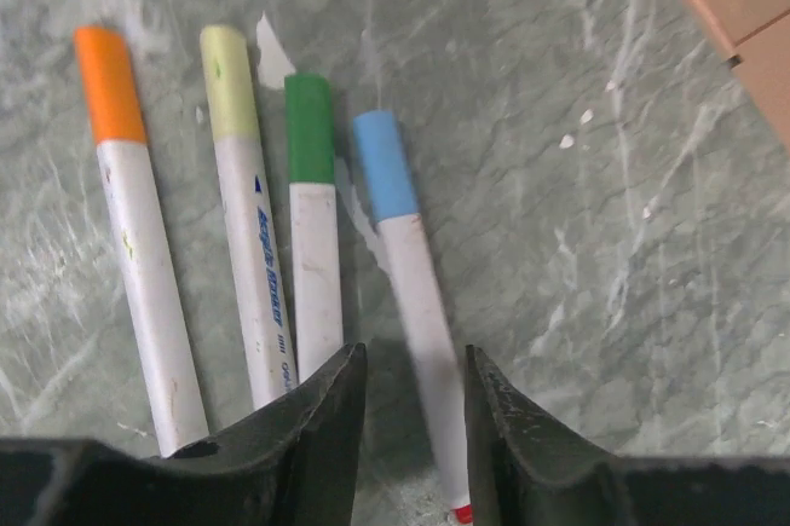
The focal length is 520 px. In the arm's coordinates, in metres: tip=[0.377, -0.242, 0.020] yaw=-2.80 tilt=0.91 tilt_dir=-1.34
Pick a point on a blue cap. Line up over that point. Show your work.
Blue cap: pixel (378, 139)
Spot straight below the gripper: (416, 352)
Gap right in the image ~ -0.011 m
Gap up in the image ~ 0.061 m
Image right, in the arm's axes = (cos(yaw), sin(yaw)) = (cos(-2.80), sin(-2.80)) = (-0.942, -0.335)
Image up, in the arm's axes = (-sin(yaw), cos(yaw)) = (0.335, -0.942)
Move = gap right * image right + gap up * image up = -0.011 * (-0.942, -0.335) + 0.061 * (0.335, -0.942) = (0.031, -0.054) m
Target = tip + move = (0.377, -0.242) + (0.031, -0.054) = (0.408, -0.296) m
Length of the move = sqrt(0.031**2 + (-0.054)**2) = 0.062 m
Lined up before the move (within 0.02 m)? 0.062 >= 0.02, so no
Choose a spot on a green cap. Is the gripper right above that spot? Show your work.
Green cap: pixel (306, 87)
Spot straight below the gripper: (416, 352)
Gap right in the image ~ -0.032 m
Gap up in the image ~ 0.074 m
Image right, in the arm's axes = (cos(yaw), sin(yaw)) = (cos(-2.80), sin(-2.80)) = (-0.942, -0.335)
Image up, in the arm's axes = (-sin(yaw), cos(yaw)) = (0.335, -0.942)
Move = gap right * image right + gap up * image up = -0.032 * (-0.942, -0.335) + 0.074 * (0.335, -0.942) = (0.055, -0.059) m
Target = tip + move = (0.377, -0.242) + (0.055, -0.059) = (0.432, -0.301) m
Length of the move = sqrt(0.055**2 + (-0.059)**2) = 0.081 m
Lined up (within 0.02 m)? 0.081 >= 0.02, so no
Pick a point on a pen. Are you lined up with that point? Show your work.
Pen: pixel (103, 59)
Spot straight below the gripper: (416, 352)
Gap right in the image ~ -0.084 m
Gap up in the image ~ 0.079 m
Image right, in the arm's axes = (cos(yaw), sin(yaw)) = (cos(-2.80), sin(-2.80)) = (-0.942, -0.335)
Image up, in the arm's axes = (-sin(yaw), cos(yaw)) = (0.335, -0.942)
Move = gap right * image right + gap up * image up = -0.084 * (-0.942, -0.335) + 0.079 * (0.335, -0.942) = (0.106, -0.046) m
Target = tip + move = (0.377, -0.242) + (0.106, -0.046) = (0.483, -0.288) m
Length of the move = sqrt(0.106**2 + (-0.046)**2) = 0.116 m
Lined up (within 0.02 m)? 0.116 >= 0.02, so no
